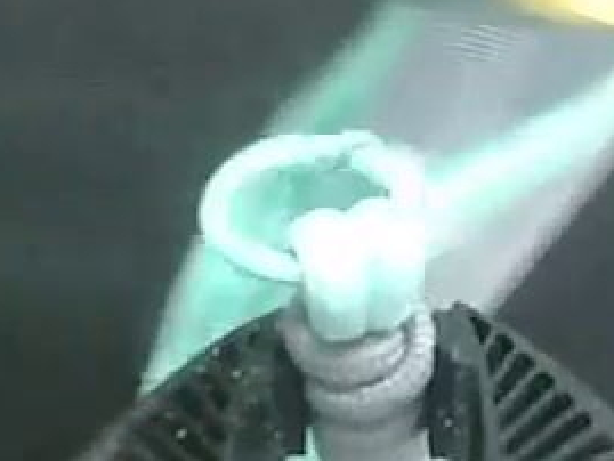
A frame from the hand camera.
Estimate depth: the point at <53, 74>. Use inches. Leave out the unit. 13.0
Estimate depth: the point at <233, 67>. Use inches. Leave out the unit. 14.0
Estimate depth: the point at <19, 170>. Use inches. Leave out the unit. 12.4
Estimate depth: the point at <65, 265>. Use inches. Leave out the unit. 12.3
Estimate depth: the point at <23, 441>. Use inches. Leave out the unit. 11.6
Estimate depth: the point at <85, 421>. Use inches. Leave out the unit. 11.9
